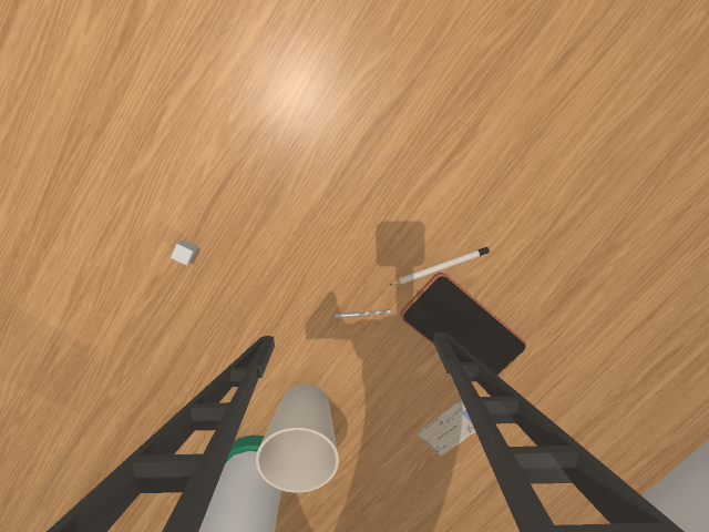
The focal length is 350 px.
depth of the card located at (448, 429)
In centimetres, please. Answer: Roughly 46.5 cm.
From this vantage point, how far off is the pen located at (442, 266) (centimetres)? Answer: 38.9 cm or so.
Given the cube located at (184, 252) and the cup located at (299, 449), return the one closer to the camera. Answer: That's the cube.
